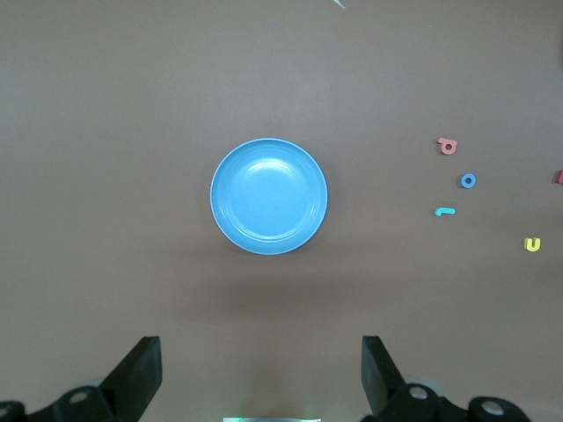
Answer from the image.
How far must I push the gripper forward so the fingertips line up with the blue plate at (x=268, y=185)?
43.4 cm
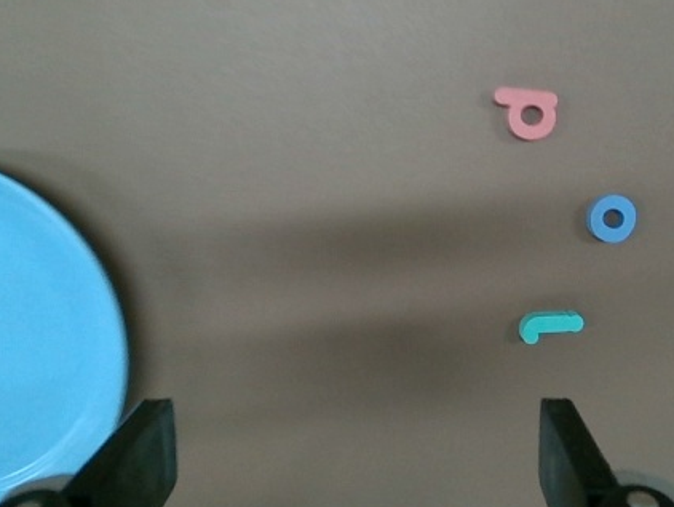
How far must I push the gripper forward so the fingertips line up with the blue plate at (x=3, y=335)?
13.9 cm
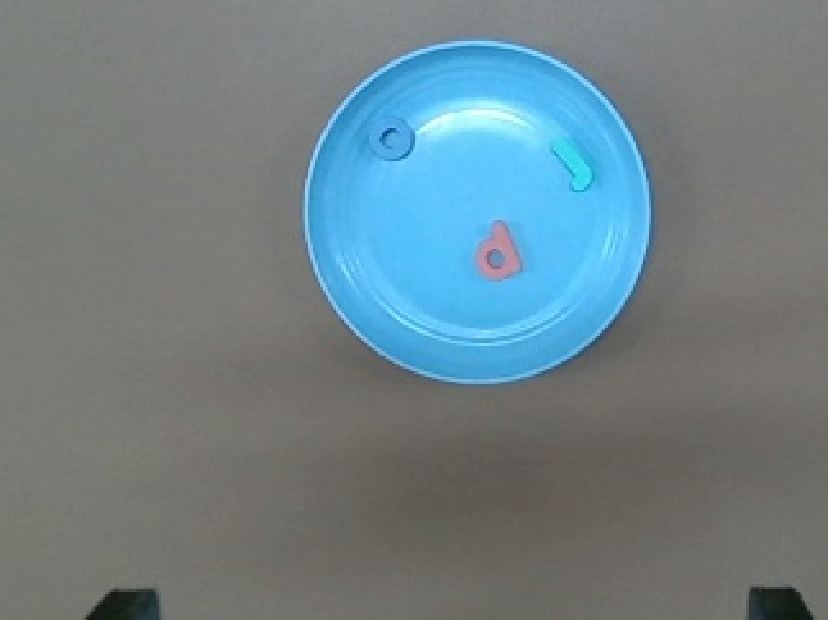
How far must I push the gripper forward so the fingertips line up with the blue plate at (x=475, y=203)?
42.6 cm
